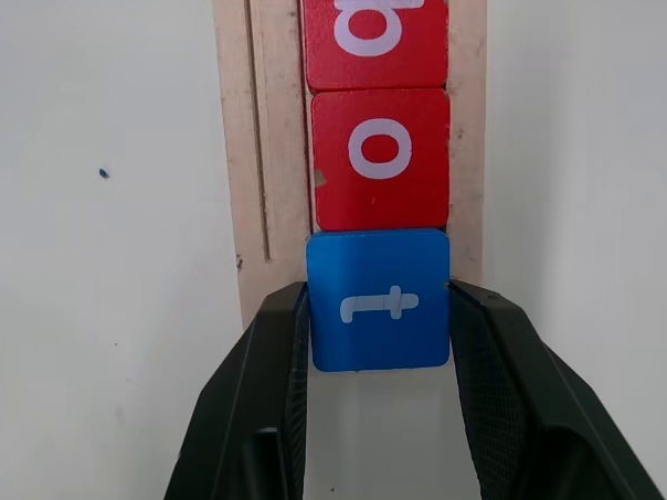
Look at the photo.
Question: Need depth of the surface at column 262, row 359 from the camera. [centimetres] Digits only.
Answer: 6.9

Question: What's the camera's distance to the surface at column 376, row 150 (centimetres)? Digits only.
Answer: 9.1

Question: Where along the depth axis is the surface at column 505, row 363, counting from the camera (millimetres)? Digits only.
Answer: 66

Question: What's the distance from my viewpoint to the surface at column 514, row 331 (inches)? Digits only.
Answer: 2.8

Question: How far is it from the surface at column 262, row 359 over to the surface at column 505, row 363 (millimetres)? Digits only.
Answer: 38

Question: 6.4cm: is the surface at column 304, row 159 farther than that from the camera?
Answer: Yes.

